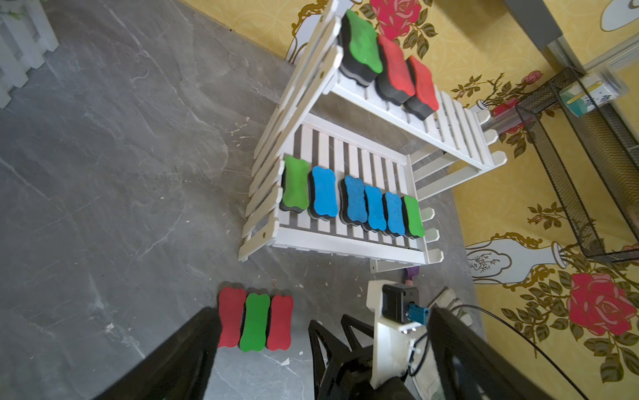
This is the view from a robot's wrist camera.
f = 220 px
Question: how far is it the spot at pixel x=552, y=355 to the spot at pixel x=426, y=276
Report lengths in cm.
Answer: About 35.8 centimeters, straight-line.

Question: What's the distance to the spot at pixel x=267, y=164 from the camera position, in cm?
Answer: That's 33.2 centimeters.

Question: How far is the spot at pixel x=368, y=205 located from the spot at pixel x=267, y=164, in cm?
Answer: Close to 16.8 centimeters.

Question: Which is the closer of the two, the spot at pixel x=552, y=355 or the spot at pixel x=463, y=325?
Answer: It looks like the spot at pixel x=463, y=325 is nearer.

